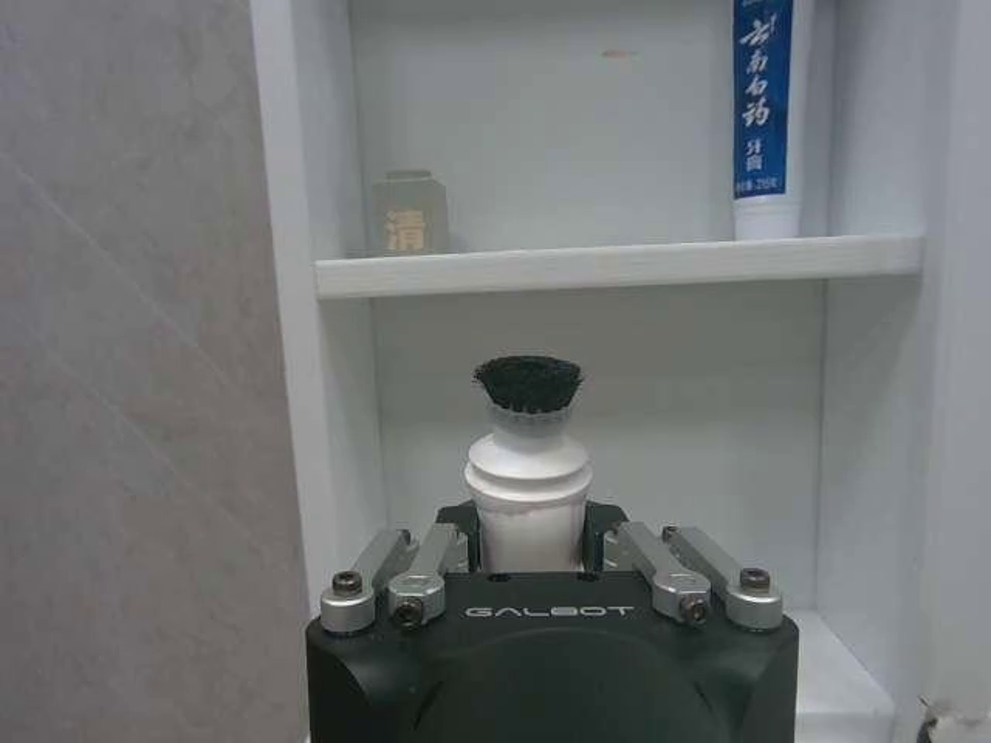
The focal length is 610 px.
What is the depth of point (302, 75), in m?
0.26
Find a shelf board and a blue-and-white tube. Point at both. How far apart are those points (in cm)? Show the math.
Shelf board: pixel (852, 254), depth ≈ 25.7 cm
Blue-and-white tube: pixel (771, 30), depth ≈ 30.1 cm
Difference across the image ≈ 12.2 cm
Depth difference = 30.1 - 25.7 = 4.4 cm
Total distance = √(difference across the image² + depth difference²) = √(12.2² + 4.4²) = 13.0 cm
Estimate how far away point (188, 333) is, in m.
0.38
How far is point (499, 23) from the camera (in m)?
0.33
